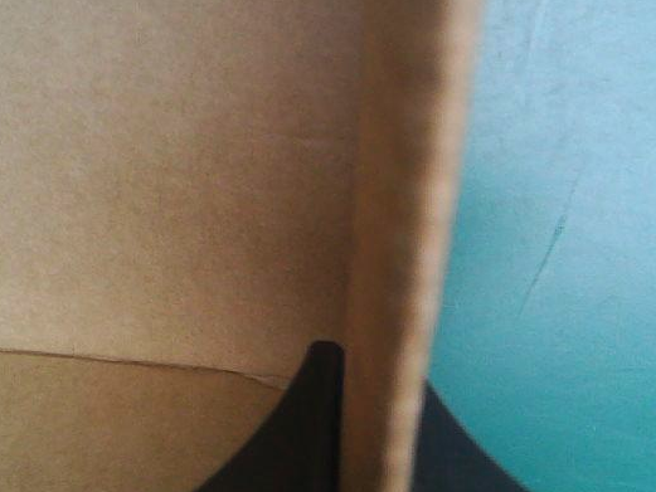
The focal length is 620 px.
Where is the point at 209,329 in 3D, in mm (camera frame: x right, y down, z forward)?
(-34, 24, 183)

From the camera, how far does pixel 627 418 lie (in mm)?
182

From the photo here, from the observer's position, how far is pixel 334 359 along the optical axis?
0.360ft

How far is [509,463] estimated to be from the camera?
0.189 metres

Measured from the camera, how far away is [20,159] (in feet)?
0.569

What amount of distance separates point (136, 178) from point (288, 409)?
102mm

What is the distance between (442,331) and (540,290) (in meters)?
0.030

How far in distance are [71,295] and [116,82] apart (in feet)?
0.205

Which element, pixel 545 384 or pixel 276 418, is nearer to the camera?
pixel 276 418

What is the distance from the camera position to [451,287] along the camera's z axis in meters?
0.177

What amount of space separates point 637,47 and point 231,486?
144 millimetres

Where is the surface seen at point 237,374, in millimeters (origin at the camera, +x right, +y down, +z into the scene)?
(-26, 38, 185)

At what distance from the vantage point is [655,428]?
0.182 m

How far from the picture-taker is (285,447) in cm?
8.3

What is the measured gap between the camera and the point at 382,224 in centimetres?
15.9

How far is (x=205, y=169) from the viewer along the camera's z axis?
0.560 ft

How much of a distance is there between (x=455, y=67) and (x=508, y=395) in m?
0.097

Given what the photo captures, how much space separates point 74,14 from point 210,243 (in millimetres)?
68

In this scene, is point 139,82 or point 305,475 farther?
point 139,82

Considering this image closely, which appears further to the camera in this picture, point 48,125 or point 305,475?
point 48,125

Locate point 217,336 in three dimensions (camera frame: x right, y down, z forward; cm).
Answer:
(-3.2, 2.6, 18.4)
